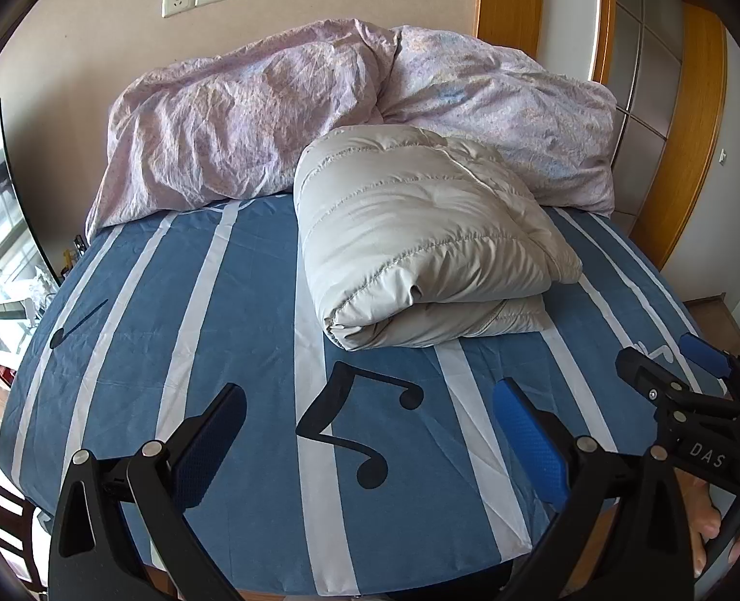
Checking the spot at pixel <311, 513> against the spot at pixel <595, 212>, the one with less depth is the spot at pixel <311, 513>.
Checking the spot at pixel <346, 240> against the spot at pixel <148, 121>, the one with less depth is the spot at pixel <346, 240>.
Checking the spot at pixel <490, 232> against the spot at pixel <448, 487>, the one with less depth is the spot at pixel <448, 487>.
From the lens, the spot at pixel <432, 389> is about 0.249m away.
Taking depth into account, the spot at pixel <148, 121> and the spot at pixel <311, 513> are 0.641m apart.
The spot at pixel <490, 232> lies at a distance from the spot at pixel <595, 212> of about 0.598m.
